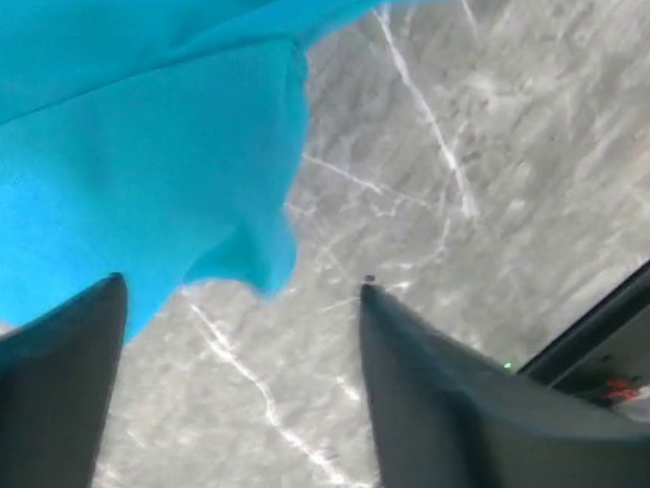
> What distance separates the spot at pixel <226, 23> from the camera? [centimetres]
~18.7 cm
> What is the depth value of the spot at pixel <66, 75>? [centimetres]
~18.1 cm
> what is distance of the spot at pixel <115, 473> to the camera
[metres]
~0.310 m
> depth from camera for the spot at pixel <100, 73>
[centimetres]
~18.5 cm
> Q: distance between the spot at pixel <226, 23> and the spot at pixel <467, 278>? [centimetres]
~17.8 cm
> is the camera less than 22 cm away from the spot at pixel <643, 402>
no
